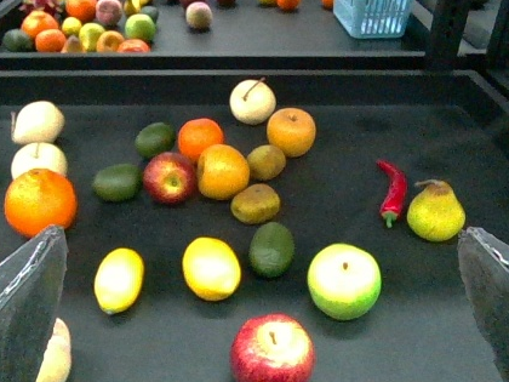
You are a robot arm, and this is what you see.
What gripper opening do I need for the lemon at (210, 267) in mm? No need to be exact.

70

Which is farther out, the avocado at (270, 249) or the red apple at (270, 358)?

avocado

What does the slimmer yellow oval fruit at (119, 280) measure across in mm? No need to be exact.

58

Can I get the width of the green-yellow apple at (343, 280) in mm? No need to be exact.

83

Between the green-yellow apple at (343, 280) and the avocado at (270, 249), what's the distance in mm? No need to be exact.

101

